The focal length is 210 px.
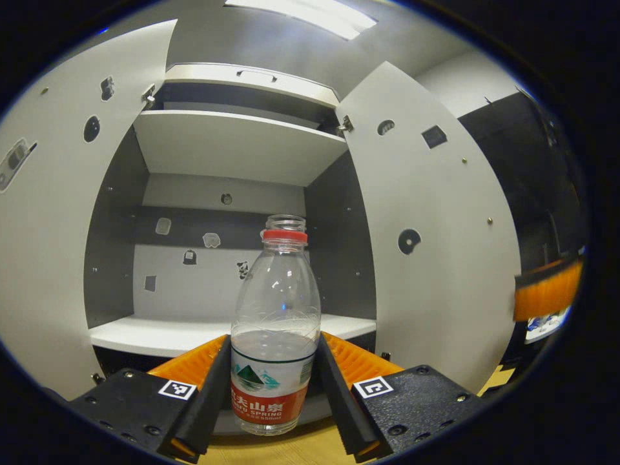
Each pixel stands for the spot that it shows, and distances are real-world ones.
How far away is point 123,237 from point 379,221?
0.526m

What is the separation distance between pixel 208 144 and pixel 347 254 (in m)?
0.428

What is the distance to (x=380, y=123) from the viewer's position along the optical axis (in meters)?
0.350

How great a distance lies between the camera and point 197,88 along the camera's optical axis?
331 mm

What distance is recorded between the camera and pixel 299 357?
0.100 metres

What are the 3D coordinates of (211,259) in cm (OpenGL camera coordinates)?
(-24.7, -8.0, -47.5)

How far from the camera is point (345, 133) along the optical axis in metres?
0.453

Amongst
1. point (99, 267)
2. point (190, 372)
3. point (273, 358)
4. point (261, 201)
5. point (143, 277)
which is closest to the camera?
point (190, 372)

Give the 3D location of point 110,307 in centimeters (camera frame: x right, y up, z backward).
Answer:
(-34.5, -15.5, -21.0)

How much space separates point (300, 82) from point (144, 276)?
740mm

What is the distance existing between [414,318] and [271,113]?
2.072 feet

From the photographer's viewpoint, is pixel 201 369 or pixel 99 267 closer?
pixel 201 369

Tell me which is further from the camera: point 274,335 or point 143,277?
point 143,277

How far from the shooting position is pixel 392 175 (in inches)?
13.42

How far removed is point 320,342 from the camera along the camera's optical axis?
4.87 inches

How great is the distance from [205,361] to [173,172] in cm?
56.8

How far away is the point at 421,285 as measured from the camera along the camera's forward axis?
0.282 meters

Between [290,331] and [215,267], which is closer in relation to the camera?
[290,331]

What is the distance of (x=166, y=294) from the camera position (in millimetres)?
392

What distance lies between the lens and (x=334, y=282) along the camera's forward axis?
0.500m

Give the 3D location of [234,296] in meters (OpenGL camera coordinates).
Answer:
(-0.188, -0.187, -0.480)

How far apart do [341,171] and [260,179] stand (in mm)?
248

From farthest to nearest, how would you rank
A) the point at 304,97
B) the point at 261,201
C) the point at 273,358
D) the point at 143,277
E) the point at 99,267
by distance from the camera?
the point at 261,201
the point at 304,97
the point at 143,277
the point at 99,267
the point at 273,358
